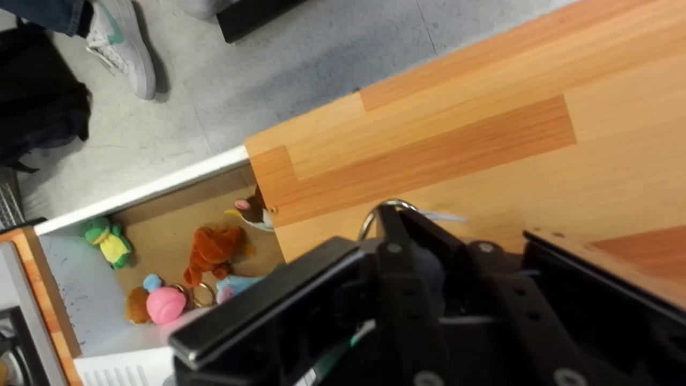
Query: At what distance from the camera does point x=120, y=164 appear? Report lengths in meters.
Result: Maybe 1.179 meters.
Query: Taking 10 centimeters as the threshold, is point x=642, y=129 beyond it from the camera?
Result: Yep.
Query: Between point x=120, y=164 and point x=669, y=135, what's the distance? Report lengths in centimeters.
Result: Estimated: 128.2 centimeters.
